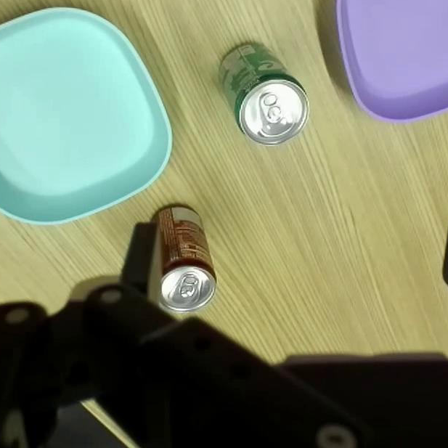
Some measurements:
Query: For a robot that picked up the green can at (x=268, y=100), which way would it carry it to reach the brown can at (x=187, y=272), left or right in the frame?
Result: left
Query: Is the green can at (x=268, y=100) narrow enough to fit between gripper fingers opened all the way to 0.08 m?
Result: Yes.
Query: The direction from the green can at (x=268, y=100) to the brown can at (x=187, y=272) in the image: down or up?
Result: down
